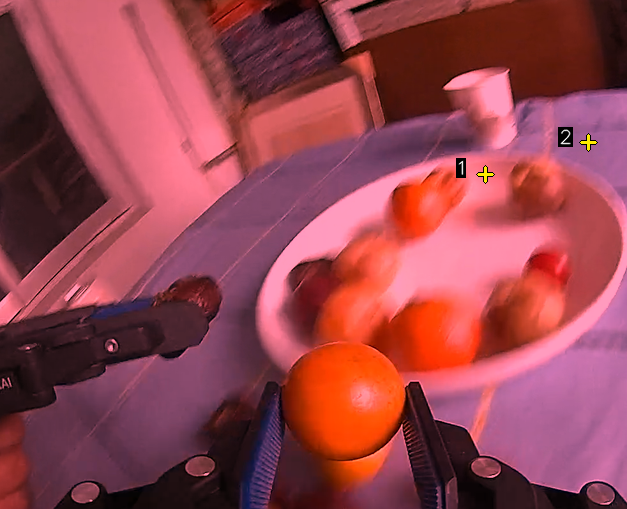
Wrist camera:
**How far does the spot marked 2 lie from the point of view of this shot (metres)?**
0.343 m

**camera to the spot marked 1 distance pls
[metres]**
0.322 m

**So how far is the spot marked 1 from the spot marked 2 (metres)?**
0.157 m

